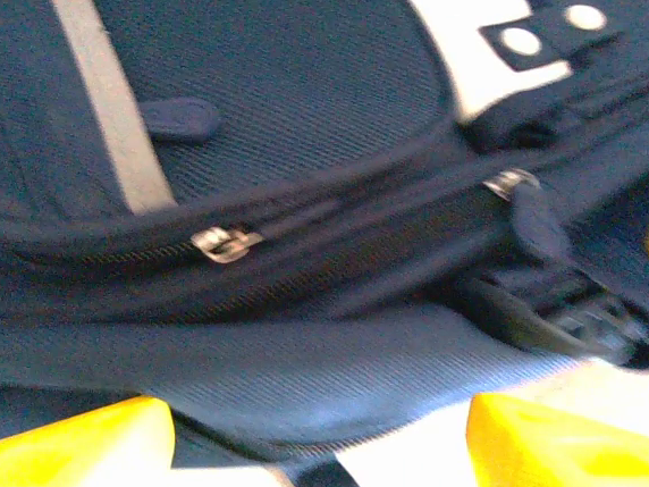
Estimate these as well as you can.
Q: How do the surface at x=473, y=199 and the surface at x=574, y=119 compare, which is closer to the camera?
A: The surface at x=473, y=199.
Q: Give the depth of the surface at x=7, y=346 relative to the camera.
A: 88 mm.
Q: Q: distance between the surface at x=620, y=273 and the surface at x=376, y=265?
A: 75 mm.
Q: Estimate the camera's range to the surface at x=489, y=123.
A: 157 mm.
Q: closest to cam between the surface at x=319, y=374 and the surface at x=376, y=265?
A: The surface at x=319, y=374.
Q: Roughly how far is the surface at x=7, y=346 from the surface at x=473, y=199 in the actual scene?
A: 124 mm.
